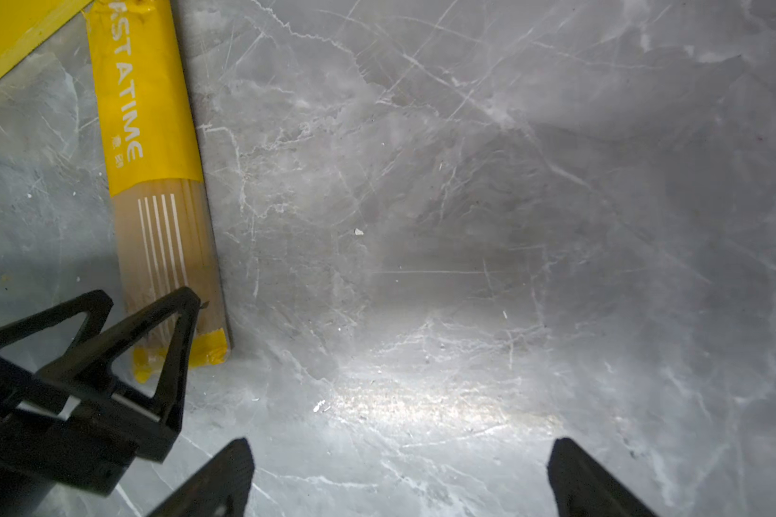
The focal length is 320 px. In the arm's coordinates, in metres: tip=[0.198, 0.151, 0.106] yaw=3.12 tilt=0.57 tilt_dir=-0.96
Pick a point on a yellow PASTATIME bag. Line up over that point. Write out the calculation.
Yellow PASTATIME bag: at (162, 217)
Where the gripper would land: (455, 362)
Offset right in the picture ≈ -0.194 m
Offset up in the picture ≈ 0.086 m
Picture right, in the arm's axes = (cos(yaw), sin(yaw)) = (cos(3.12), sin(3.12)) = (-1.000, 0.022)
Picture up, in the arm's axes = (-sin(yaw), cos(yaw)) = (-0.022, -1.000)
Move = offset right × picture right + offset up × picture up = -0.194 × (-1.000, 0.022) + 0.086 × (-0.022, -1.000) = (0.192, -0.090) m
Goal = tip + move = (0.198, 0.151) + (0.192, -0.090) = (0.390, 0.061) m
Distance to move = √(0.192² + (-0.090)²) = 0.212 m
Lined up to begin with (within 0.02 m)? 0.212 ≥ 0.02, so no
